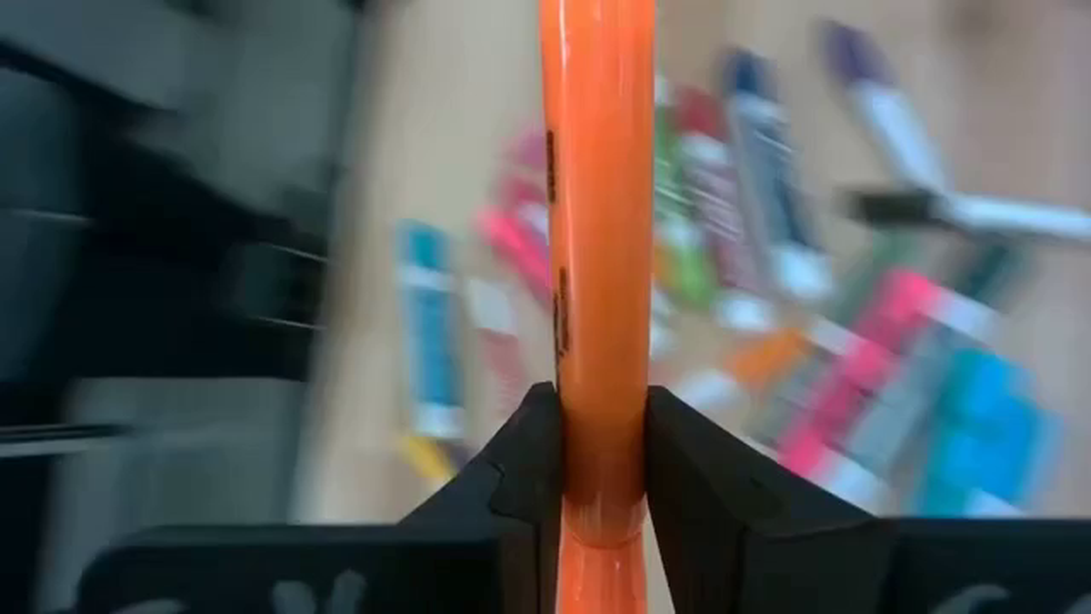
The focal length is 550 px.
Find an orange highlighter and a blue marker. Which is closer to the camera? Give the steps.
Orange highlighter: pixel (597, 31), depth ≈ 7.7 cm
Blue marker: pixel (427, 278), depth ≈ 32.0 cm
Compare the depths: 7.7 < 32.0
Closer to the camera: orange highlighter
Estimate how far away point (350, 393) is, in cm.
33.4
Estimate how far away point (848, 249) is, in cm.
24.0
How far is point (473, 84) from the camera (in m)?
0.333
